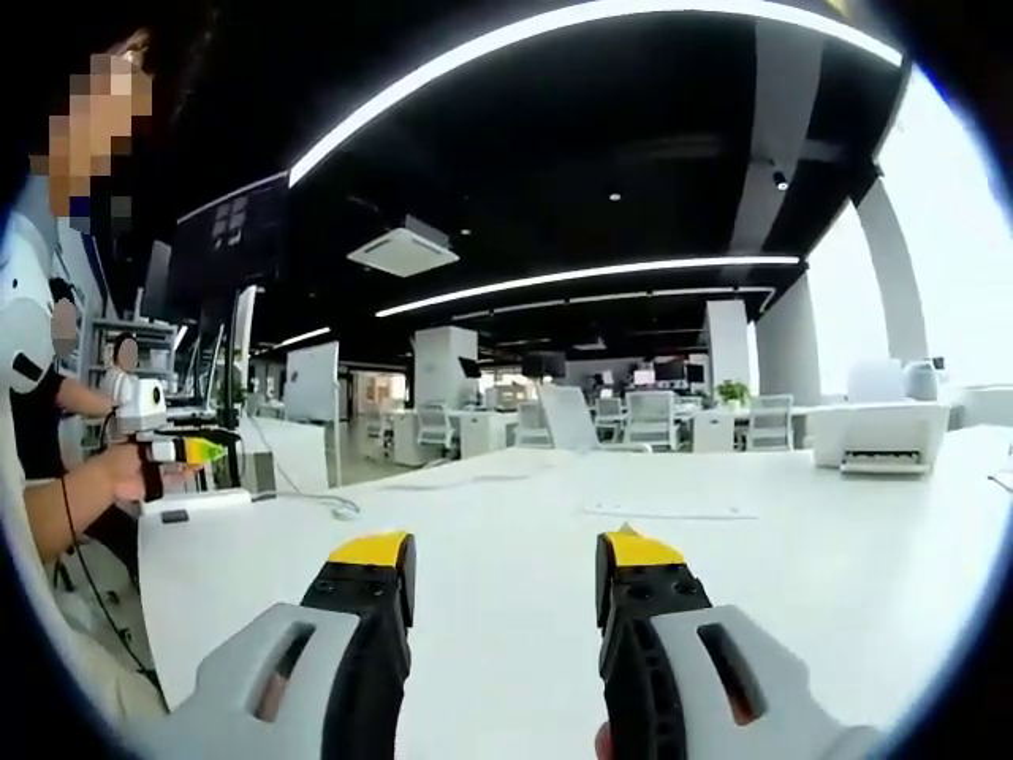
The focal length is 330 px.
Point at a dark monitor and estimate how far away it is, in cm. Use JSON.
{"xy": [540, 364], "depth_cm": 460.4}
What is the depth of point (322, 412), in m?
2.283
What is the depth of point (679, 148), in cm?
183.0
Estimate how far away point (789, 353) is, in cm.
360.7
